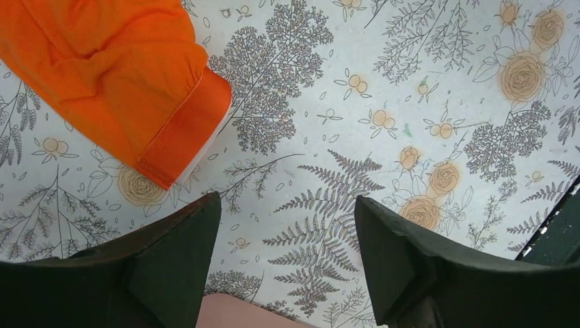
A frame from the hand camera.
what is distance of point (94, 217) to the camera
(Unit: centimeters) 23.5 centimetres
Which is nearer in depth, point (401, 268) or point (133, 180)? point (401, 268)
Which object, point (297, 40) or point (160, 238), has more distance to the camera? point (297, 40)
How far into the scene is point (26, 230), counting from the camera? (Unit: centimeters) 23.2 centimetres
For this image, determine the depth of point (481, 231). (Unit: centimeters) 27.4 centimetres
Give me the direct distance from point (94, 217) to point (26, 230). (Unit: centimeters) 5.3 centimetres
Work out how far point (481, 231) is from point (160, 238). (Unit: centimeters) 29.1 centimetres
